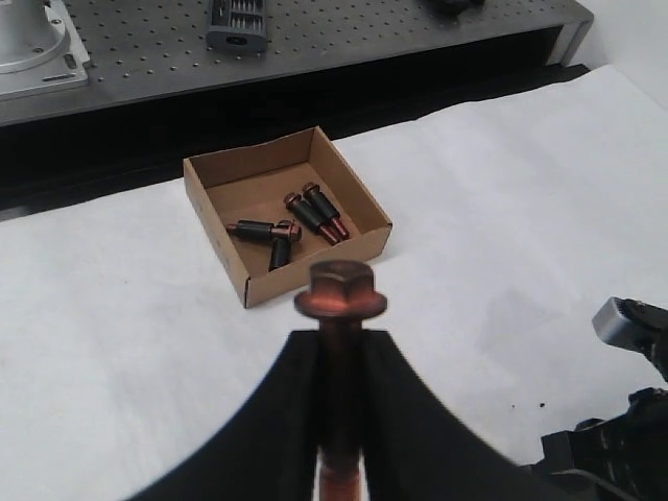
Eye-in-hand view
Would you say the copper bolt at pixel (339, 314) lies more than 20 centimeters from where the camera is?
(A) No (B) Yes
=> A
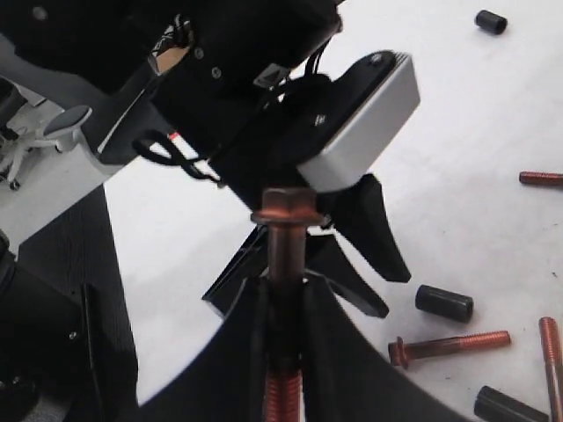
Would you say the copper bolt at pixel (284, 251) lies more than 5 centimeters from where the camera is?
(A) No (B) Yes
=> B
